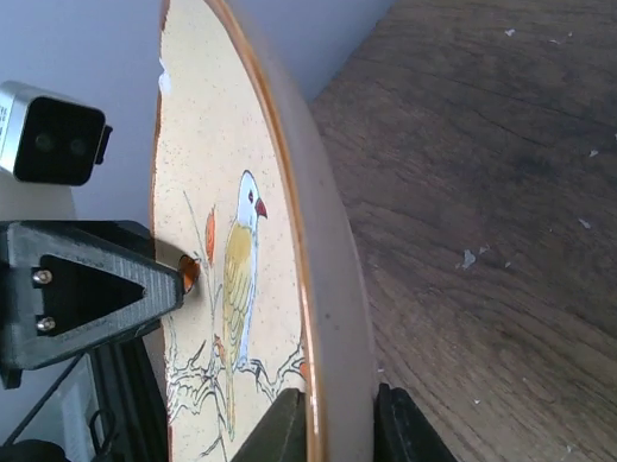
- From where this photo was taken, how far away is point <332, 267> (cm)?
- 7.7 centimetres.
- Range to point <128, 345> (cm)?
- 62.7 centimetres.
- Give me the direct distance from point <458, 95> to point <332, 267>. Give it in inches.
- 17.0 inches.
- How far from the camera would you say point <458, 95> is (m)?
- 0.458 metres.
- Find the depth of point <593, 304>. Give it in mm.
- 288 millimetres.
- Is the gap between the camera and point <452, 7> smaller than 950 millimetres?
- Yep.
